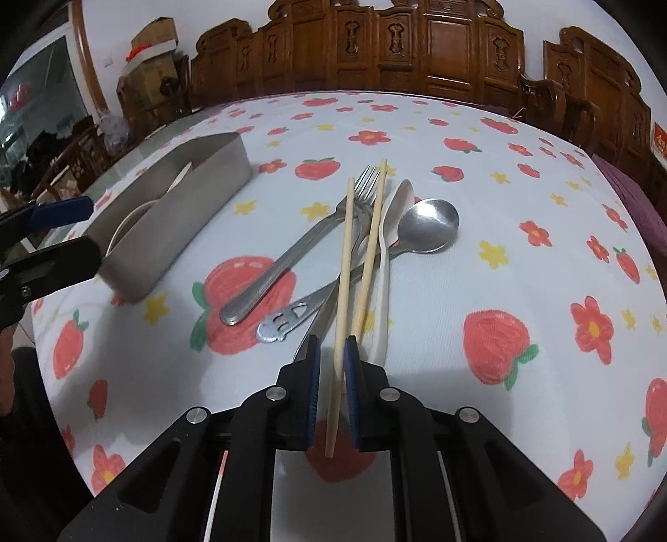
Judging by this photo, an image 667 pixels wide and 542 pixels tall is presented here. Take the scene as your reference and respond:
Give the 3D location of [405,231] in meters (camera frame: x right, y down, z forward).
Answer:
(0.051, -0.035, 0.171)

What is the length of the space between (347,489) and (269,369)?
7.8 cm

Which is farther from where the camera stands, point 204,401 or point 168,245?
point 168,245

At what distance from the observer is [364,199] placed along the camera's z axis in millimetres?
202

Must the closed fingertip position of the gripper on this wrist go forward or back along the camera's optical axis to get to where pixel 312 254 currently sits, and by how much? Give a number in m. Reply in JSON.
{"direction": "forward", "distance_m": 0.054}

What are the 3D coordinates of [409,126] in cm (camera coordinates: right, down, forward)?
(11.9, -23.5, 32.7)

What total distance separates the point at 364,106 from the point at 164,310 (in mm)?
484

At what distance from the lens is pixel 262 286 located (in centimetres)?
17.0

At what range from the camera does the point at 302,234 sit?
0.20m

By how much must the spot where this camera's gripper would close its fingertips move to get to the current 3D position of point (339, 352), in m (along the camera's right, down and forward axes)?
(0.003, 0.000, 0.001)

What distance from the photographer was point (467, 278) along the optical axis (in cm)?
15.6

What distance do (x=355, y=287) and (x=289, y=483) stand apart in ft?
0.40

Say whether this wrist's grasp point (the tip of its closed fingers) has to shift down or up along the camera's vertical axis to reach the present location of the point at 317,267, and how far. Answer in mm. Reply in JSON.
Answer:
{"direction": "up", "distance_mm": 46}

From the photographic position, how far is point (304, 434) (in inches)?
2.62

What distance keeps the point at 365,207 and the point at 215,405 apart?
173 mm

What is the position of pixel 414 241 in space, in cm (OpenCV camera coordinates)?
(5.7, -2.8, 16.9)

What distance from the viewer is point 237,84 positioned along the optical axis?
1205mm

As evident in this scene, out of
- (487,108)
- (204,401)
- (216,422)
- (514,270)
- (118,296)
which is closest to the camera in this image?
(216,422)

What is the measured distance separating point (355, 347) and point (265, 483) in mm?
72

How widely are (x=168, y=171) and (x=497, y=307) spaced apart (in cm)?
38.3

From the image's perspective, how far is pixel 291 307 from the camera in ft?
0.52

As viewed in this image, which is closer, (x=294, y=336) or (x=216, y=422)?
(x=216, y=422)

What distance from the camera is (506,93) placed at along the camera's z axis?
0.68 meters

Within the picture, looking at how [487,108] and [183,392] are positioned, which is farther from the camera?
[487,108]

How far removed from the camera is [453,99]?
2.713 ft

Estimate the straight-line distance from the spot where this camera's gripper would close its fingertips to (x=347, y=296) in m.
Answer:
0.04

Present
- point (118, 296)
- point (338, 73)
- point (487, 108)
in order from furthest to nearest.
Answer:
point (338, 73) → point (487, 108) → point (118, 296)
